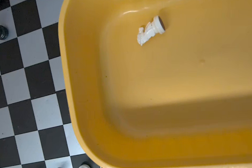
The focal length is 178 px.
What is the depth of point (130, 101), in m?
0.21
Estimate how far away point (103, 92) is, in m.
0.20
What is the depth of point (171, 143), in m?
0.18
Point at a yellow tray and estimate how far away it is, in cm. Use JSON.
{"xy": [84, 111], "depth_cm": 16.7}
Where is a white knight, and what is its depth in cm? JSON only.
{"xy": [150, 30], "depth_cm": 18.7}
